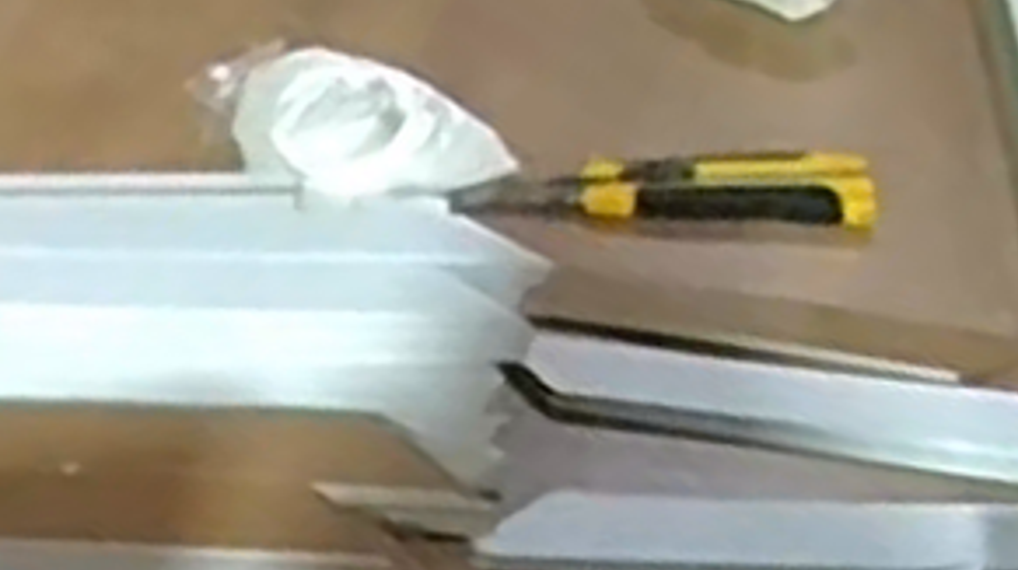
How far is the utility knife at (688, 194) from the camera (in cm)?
95.1
